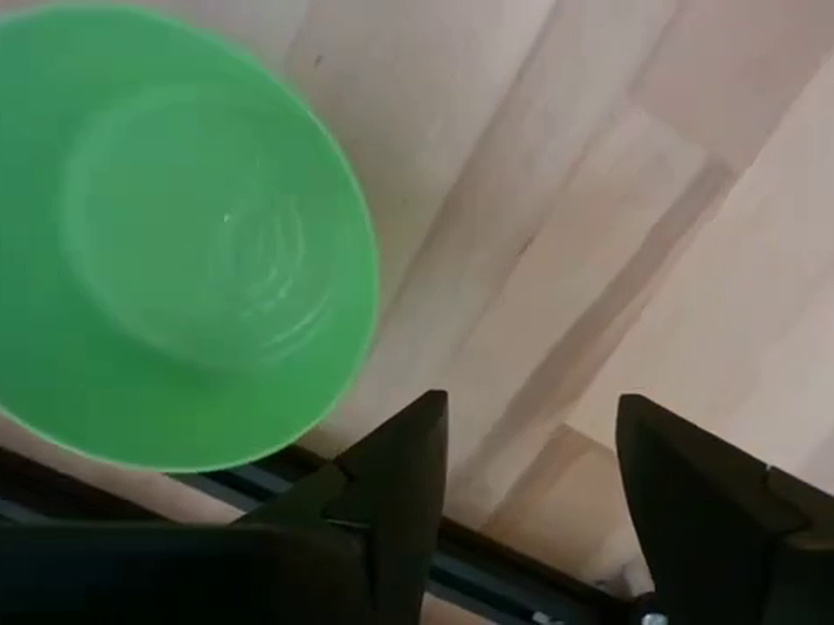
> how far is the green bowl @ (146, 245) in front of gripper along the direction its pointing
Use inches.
3.2
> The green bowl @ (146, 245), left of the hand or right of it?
left
